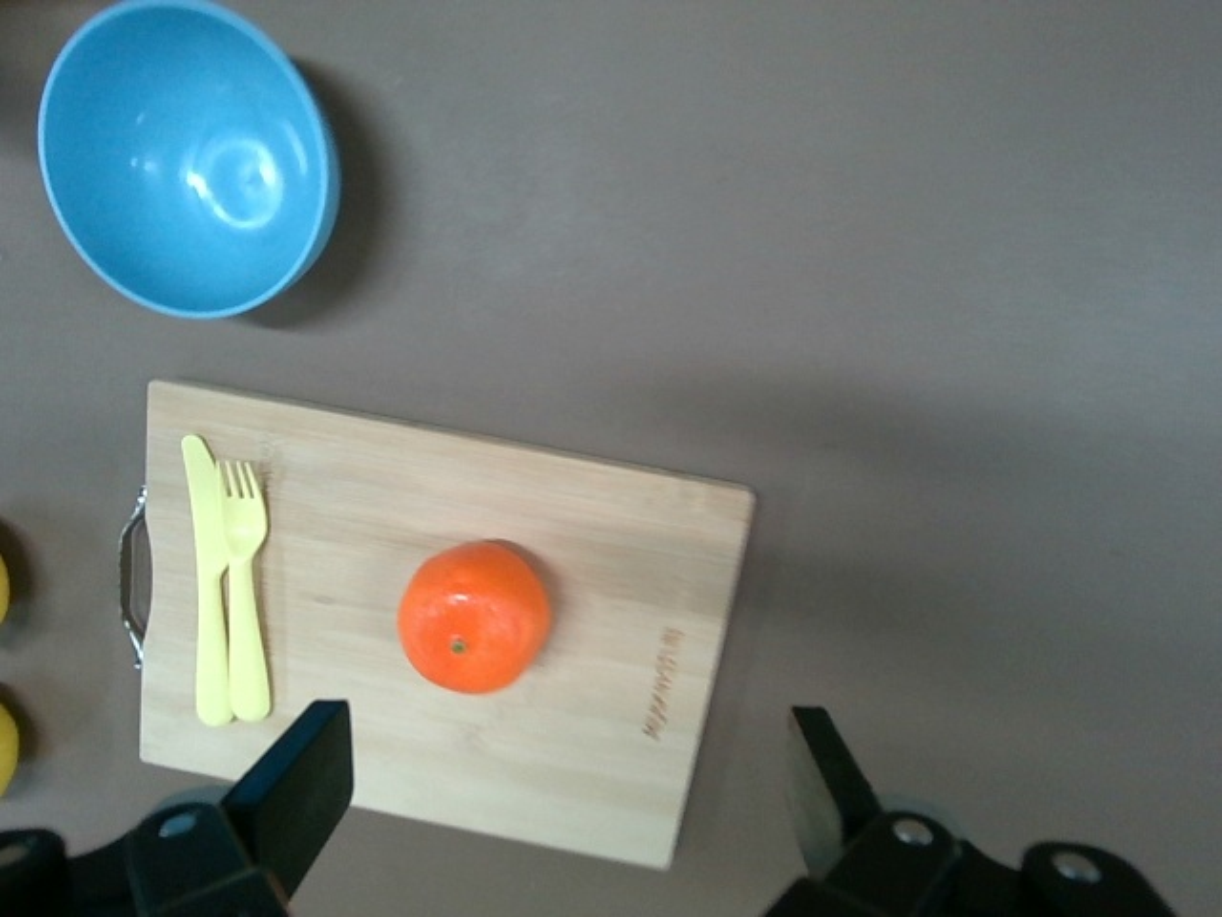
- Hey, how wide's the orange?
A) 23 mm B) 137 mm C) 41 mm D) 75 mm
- D
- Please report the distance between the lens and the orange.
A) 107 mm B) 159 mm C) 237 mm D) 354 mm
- D
